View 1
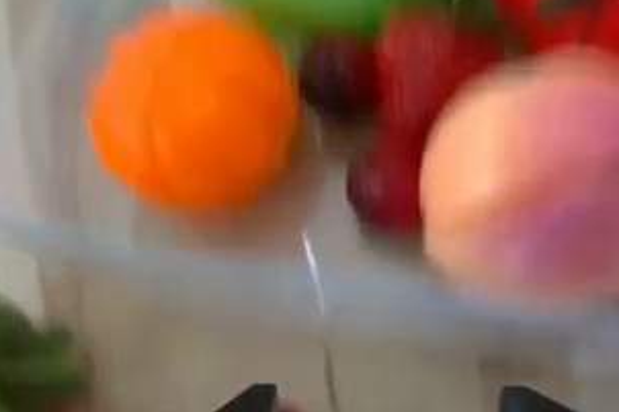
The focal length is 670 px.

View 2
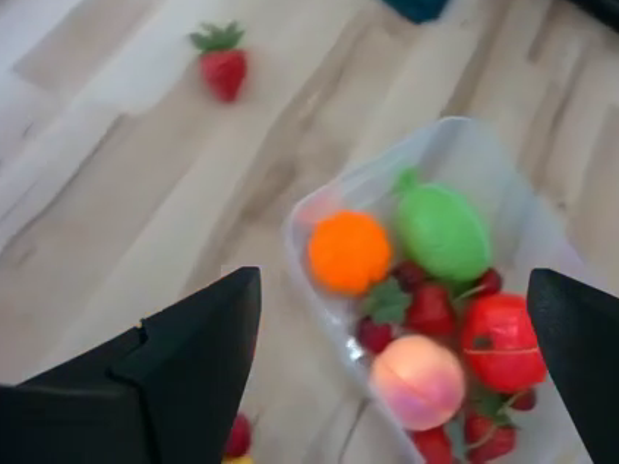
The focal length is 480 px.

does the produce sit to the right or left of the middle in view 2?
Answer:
right
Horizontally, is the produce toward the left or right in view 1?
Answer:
left
